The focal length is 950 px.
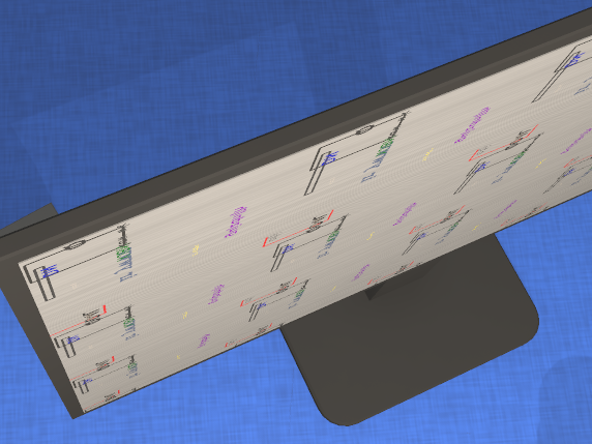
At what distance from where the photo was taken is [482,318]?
2.788 feet

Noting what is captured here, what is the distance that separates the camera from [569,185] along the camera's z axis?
687 mm

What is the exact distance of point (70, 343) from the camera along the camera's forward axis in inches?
17.40

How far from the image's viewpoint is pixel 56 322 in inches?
15.64

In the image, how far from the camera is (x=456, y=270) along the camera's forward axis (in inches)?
33.90

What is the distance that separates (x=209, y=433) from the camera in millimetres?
790

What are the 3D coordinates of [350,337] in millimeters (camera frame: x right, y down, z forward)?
(47, 101, 825)

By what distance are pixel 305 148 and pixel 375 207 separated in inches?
5.44

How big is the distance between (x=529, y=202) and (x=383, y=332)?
0.21 m

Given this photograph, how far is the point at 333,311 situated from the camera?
0.83 metres

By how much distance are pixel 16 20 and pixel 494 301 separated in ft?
1.70

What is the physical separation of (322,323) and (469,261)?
0.15m

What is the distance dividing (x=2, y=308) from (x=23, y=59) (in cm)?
24.2

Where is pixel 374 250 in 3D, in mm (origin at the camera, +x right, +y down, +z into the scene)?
(47, 18, 577)

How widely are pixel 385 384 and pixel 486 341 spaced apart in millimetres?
101

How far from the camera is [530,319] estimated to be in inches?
33.71

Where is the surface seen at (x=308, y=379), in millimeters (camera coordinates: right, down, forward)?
(11, 134, 808)

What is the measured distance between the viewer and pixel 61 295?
1.198 ft
